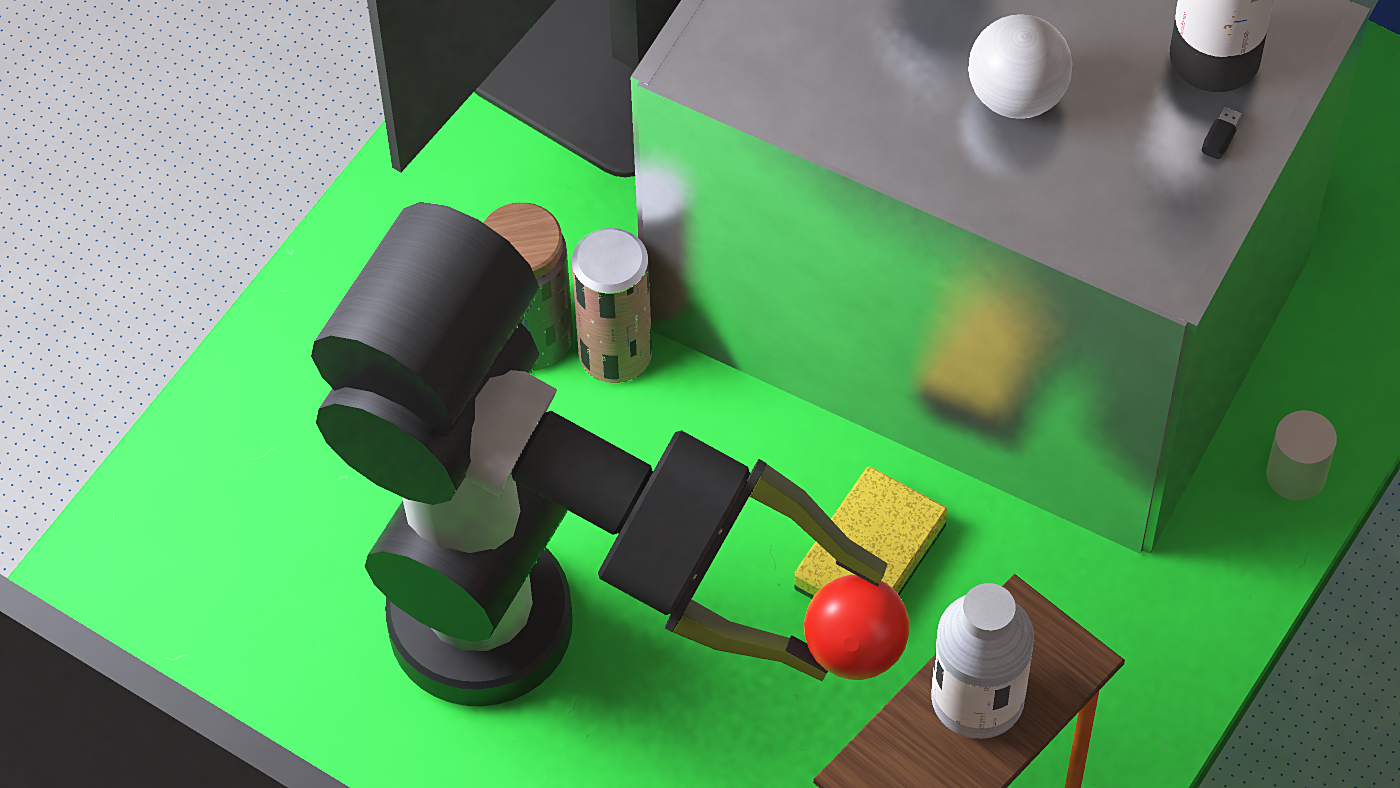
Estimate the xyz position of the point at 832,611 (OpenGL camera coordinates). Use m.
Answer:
(0.080, -0.132, -2.277)

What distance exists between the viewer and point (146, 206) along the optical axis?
139.24 inches

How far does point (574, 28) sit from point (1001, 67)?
54.5 cm

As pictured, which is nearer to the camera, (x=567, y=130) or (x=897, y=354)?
(x=897, y=354)

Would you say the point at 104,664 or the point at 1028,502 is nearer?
the point at 104,664

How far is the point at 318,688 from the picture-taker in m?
2.587

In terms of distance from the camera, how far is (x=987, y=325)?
8.142 ft

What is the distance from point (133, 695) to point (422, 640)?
1.118 feet

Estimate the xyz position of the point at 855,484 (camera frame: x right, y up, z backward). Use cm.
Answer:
(10.9, -6.4, -263.5)

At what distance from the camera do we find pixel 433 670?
2.554m

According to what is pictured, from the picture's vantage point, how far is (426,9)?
2.514m

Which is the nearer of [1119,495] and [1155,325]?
[1155,325]

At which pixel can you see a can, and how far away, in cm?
(612, 305), 260.5 cm

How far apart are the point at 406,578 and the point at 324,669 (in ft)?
0.539

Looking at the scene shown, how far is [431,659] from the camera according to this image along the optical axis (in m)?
2.558

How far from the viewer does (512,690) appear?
8.410 ft

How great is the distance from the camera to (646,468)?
2.294 m

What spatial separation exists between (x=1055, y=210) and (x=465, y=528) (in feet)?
1.410

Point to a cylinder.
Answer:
(1301, 455)
